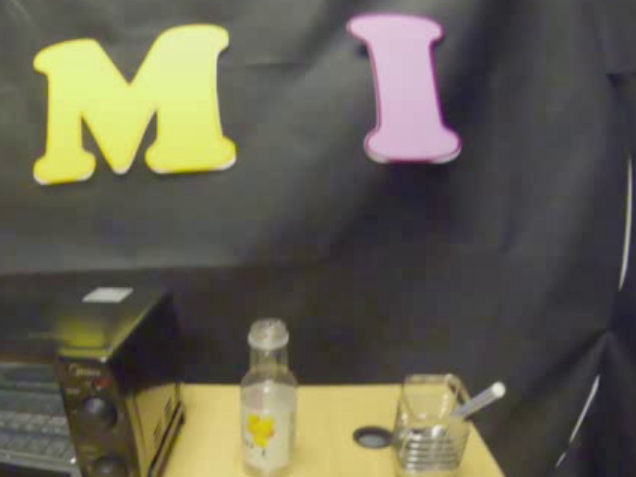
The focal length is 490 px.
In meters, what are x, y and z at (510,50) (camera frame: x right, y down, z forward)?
(0.389, -0.421, 0.823)

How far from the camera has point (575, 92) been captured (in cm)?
83.2

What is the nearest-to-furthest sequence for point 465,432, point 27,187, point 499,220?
point 465,432, point 27,187, point 499,220

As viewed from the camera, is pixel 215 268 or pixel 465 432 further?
pixel 215 268

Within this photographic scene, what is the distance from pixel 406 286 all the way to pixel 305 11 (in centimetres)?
58.1

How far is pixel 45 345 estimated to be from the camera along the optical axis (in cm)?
40.2

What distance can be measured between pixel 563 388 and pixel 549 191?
0.45 m

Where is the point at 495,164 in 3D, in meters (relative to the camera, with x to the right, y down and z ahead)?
(0.330, -0.161, 0.843)

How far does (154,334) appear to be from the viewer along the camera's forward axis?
531 mm

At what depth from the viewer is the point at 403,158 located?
0.82 m

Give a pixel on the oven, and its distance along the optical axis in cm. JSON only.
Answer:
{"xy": [29, 387], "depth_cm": 57.6}

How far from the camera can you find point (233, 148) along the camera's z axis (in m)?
0.79

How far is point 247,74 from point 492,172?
468mm

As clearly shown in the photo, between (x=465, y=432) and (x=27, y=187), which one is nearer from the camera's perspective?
(x=465, y=432)

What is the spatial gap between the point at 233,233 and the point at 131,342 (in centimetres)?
37.7

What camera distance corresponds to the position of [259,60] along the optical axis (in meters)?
0.78

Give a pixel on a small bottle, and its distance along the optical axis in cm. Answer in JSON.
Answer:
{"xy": [268, 399], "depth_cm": 48.7}

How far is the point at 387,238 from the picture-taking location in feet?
2.74

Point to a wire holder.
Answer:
(430, 428)

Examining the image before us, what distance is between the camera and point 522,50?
0.82m
